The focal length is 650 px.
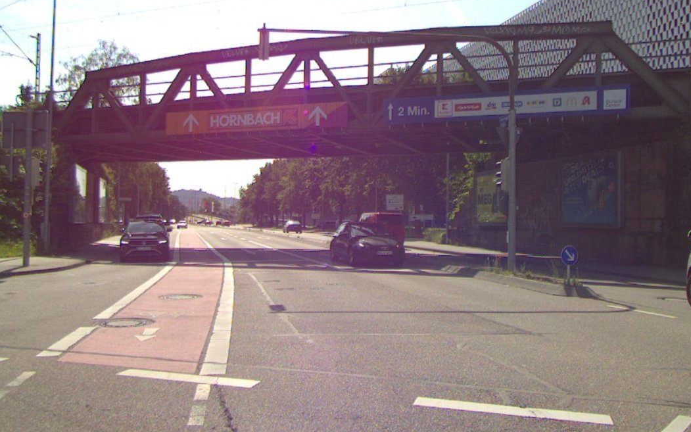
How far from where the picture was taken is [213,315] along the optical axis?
32.7 ft

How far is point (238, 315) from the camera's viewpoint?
10.0 m

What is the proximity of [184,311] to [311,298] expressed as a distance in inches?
107

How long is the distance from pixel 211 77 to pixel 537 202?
52.9 ft

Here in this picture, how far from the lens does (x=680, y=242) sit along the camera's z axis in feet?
72.2

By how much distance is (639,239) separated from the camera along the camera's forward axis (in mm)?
23891

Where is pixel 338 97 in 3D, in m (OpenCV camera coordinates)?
(-0.28, -4.70, 26.70)

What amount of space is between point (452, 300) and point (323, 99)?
52.9 feet

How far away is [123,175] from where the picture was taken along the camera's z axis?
70978 millimetres

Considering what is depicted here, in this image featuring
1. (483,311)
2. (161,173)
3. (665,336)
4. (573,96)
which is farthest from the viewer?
(161,173)

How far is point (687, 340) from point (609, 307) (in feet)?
10.0

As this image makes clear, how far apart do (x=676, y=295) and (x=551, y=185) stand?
15688mm

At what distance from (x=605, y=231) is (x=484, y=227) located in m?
10.1

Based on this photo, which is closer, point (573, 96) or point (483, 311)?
point (483, 311)

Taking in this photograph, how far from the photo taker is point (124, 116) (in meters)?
31.0

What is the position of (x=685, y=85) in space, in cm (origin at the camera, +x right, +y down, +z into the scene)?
(1168, -433, 2271)

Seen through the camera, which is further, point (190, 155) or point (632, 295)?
point (190, 155)

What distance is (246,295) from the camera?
40.6 feet

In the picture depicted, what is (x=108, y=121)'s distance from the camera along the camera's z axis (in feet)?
107

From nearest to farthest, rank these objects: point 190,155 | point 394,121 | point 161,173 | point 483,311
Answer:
point 483,311 → point 394,121 → point 190,155 → point 161,173

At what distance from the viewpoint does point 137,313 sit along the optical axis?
33.1 ft

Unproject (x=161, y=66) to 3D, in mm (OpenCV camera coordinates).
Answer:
(-8847, -6922, 30622)

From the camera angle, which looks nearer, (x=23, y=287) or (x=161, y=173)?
(x=23, y=287)
